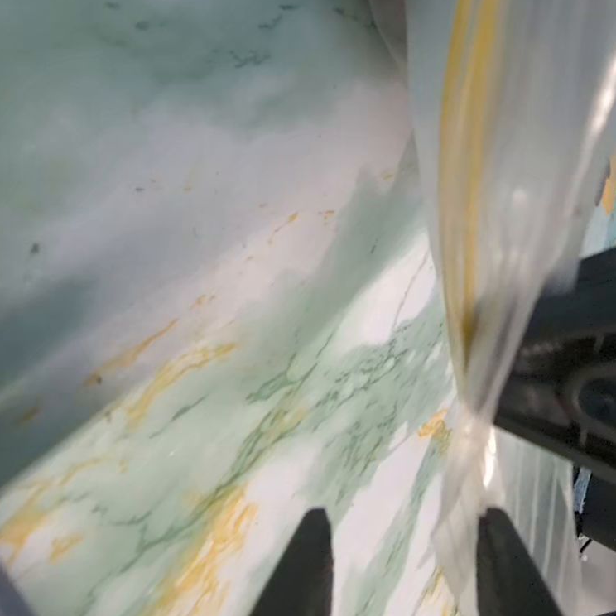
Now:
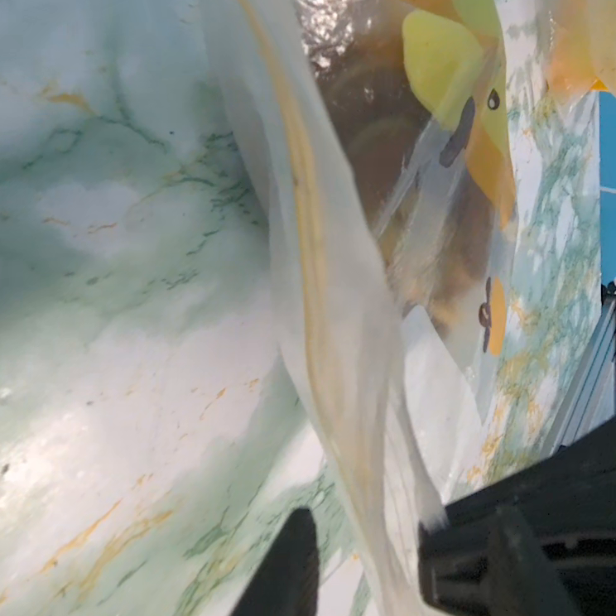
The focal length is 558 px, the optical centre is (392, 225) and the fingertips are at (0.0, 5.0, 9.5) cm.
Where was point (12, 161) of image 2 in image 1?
out of view
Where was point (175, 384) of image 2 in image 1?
[241, 192]
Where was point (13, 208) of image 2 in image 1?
out of view
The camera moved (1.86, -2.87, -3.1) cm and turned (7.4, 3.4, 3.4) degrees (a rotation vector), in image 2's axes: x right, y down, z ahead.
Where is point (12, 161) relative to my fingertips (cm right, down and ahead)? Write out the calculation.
In image 1: out of view, so can't triangulate
Estimated depth: about 11.1 cm
Right of the camera = (x - centre x) * depth / focal length = (12 - 392) * 11.1 / 558 = -7.6 cm
Down from the camera = (y - centre y) * depth / focal length = (161 - 225) * 11.1 / 558 = -1.3 cm
From the fingertips = (right, down, depth) - fingertips = (-7.6, -1.3, 11.1) - (0.0, 5.0, 9.5) = (-7.6, -6.3, 1.6) cm
Would closing now pinch that exact spot? no
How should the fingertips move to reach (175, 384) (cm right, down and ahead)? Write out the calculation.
In image 1: (241, 192)
Lens distortion: small, but non-square pixels can throw off triangulation
Estimated depth: about 14.7 cm
Right of the camera: about -5.8 cm
Down from the camera: about 3.9 cm
From the fingertips = (right, down, depth) - fingertips = (-5.8, 3.9, 14.7) - (0.0, 5.0, 9.5) = (-5.8, -1.1, 5.2) cm
Would closing now pinch that exact spot? no
